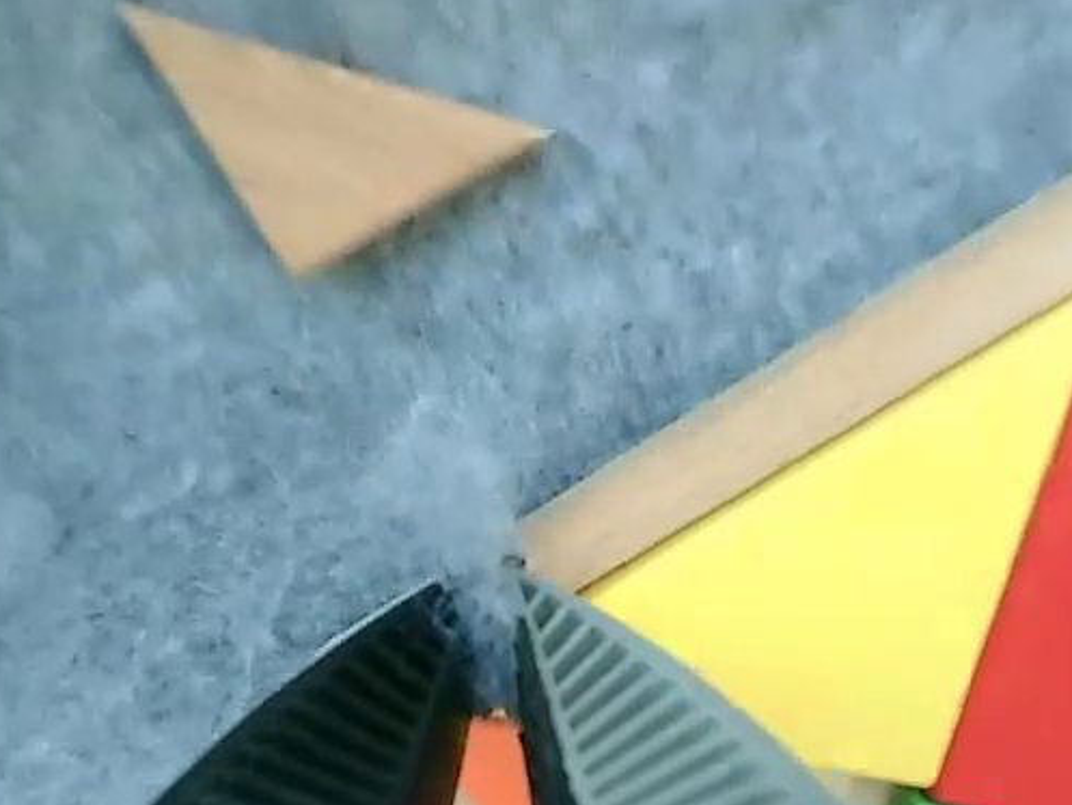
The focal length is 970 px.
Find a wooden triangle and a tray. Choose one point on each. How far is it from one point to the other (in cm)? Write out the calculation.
Wooden triangle: pixel (331, 143), depth ≈ 11.0 cm
Tray: pixel (837, 378), depth ≈ 11.0 cm
Offset across the image ≈ 6.3 cm
Depth offset = 11.0 − 11.0 = 0.0 cm
Total distance = √(offset across the image² + depth offset²) = √(6.3² + 0.0²) = 6.3 cm
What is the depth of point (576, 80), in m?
0.109
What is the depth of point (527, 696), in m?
0.109
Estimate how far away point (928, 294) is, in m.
0.107
